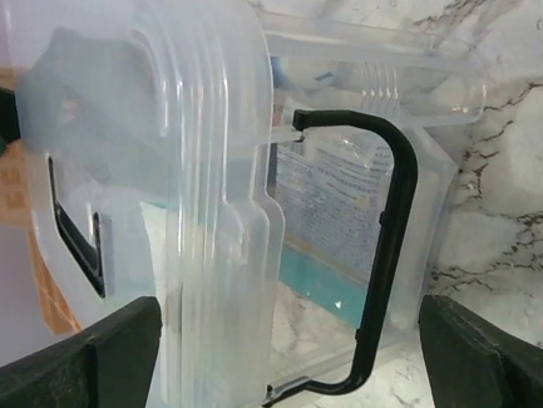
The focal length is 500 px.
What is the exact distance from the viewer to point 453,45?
8.08 inches

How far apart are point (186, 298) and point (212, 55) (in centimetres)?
6.8

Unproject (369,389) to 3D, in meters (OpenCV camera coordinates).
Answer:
(0.057, 0.109, 0.278)

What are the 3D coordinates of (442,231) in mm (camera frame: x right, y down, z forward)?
(79, 13, 222)

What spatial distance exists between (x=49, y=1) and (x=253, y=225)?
13.8 centimetres

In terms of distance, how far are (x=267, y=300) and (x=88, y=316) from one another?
4.78 inches

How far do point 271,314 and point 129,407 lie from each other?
50 mm

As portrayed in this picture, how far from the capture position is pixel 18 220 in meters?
0.439

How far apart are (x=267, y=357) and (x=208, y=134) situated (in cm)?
7.7

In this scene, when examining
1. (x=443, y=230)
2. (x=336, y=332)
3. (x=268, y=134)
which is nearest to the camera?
(x=268, y=134)

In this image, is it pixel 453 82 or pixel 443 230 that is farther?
pixel 443 230

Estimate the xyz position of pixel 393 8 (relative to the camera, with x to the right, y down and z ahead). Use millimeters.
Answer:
(57, -90, 231)

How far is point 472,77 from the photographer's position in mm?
199

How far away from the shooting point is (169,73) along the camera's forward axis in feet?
0.417

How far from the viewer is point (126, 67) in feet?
0.498

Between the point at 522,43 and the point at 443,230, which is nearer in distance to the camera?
the point at 522,43

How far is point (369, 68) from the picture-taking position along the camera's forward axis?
16.8 centimetres

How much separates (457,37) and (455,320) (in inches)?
5.40

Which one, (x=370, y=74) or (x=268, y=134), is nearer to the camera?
(x=268, y=134)

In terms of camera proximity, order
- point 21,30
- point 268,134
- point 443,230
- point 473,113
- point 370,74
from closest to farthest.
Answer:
point 268,134 < point 370,74 < point 473,113 < point 443,230 < point 21,30

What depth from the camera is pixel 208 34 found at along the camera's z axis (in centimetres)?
12.6

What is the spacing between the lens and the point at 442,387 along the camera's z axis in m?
0.121

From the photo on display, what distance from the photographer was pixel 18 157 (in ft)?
1.430
